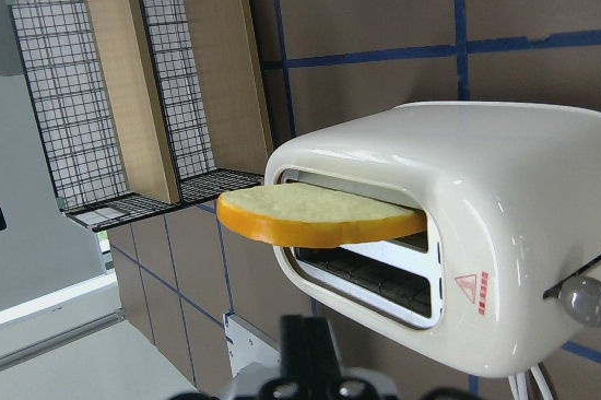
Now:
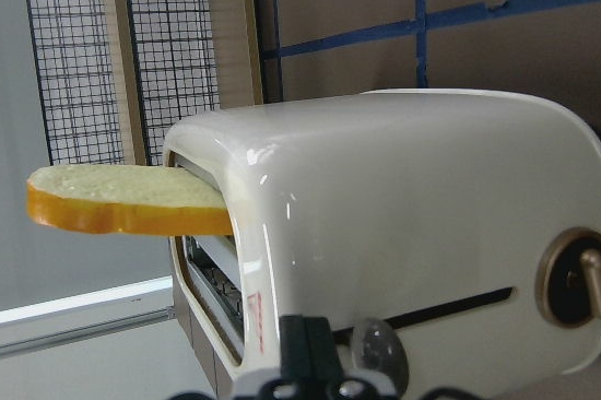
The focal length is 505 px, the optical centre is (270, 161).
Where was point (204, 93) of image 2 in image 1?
[189, 101]
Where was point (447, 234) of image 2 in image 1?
[587, 213]
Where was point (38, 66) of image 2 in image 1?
[31, 88]
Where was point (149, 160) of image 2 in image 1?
[175, 172]
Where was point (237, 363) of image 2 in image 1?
[418, 327]
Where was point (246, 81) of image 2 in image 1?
[247, 89]
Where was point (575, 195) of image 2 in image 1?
out of view
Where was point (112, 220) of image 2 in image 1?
[341, 235]
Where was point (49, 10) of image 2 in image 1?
[36, 31]
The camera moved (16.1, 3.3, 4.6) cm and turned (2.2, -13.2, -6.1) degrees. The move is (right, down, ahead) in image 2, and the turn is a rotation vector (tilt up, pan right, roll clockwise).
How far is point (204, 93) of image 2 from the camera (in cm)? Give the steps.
Same point in image 1: (189, 101)
Lens distortion: small
With the camera's turn undone = (189, 101) rotated by (-2.2, 13.2, 6.1) degrees = (312, 119)
Shift in x = 312 - 204 = 108 px
Pixels from centre = 312 - 270 = 42 px
Depth = (focal length * move right - pixels from centre * move ahead) / shift = (505 * 16.1 - 42 * 4.6) / 108 = (8130.5 - 193.2) / 108 = 7937.3 / 108 = 73.5 cm
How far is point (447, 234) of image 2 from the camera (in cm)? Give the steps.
Same point in image 1: (587, 213)
Lens distortion: small
With the camera's turn undone = (587, 213) rotated by (-2.2, 13.2, 6.1) degrees = (773, 293)
Shift in x = 773 - 447 = 326 px
Pixels from centre = 773 - 270 = 503 px
Depth = (focal length * move right - pixels from centre * move ahead) / shift = (505 * 16.1 - 503 * 4.6) / 326 = (8130.5 - 2313.8) / 326 = 5816.7 / 326 = 17.8 cm
